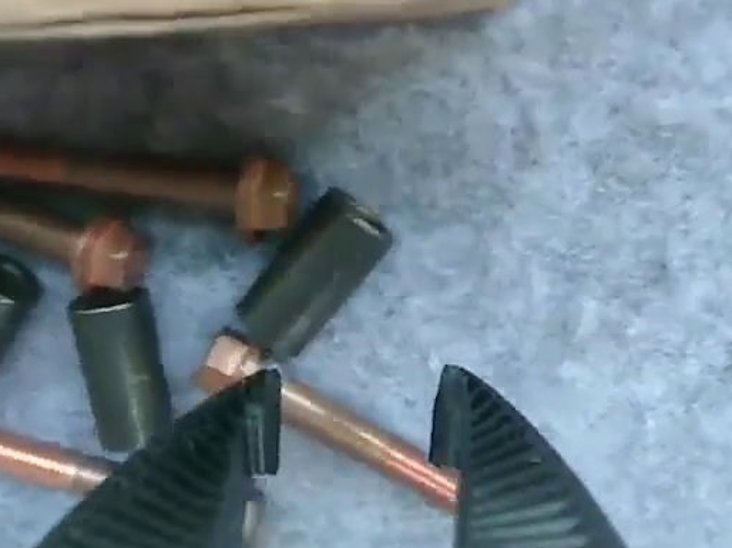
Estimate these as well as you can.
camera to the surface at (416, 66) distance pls The depth of the surface at (416, 66) is 13.4 centimeters.
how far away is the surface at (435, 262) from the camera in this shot In this image, the depth of the surface at (435, 262) is roughly 14.6 centimeters.
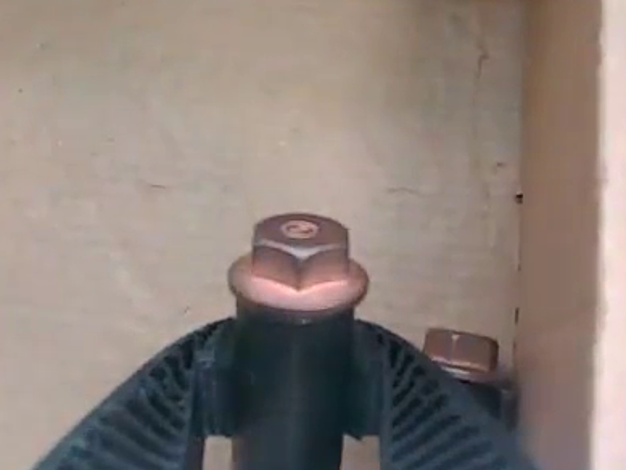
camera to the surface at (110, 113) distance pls The depth of the surface at (110, 113) is 19.5 centimeters.
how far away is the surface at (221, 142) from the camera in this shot In this image, the depth of the surface at (221, 142) is roughly 18.6 centimeters.
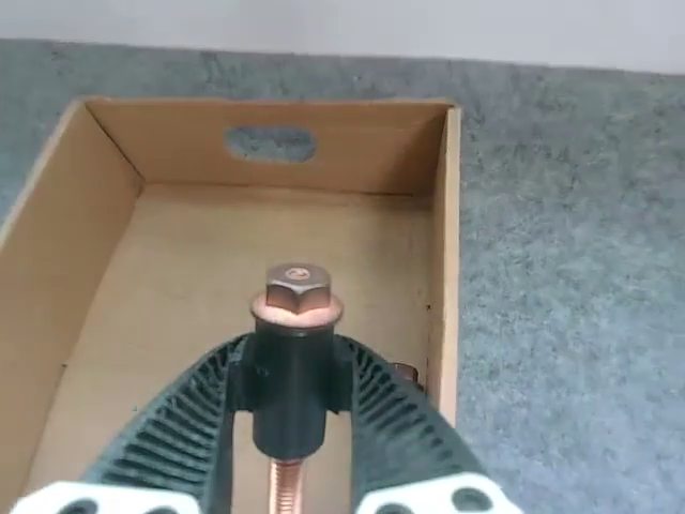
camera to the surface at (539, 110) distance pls The depth of the surface at (539, 110) is 28.5 centimeters.
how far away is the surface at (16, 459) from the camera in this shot In this image, the depth of the surface at (16, 459) is roughly 21.7 centimeters.
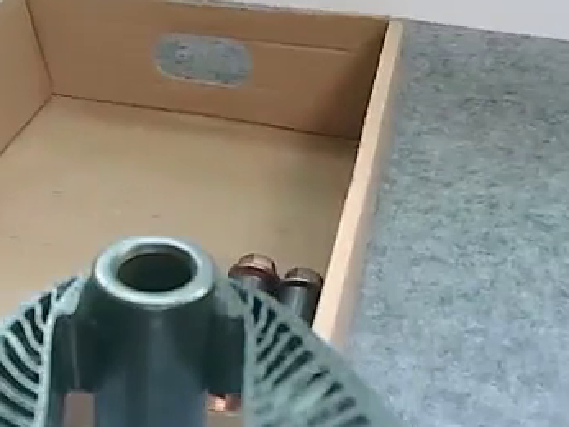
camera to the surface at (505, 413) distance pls The depth of the surface at (505, 413) is 25.6 centimeters.
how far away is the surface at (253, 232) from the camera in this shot In this image, the depth of the surface at (253, 232) is roughly 31.9 centimeters.
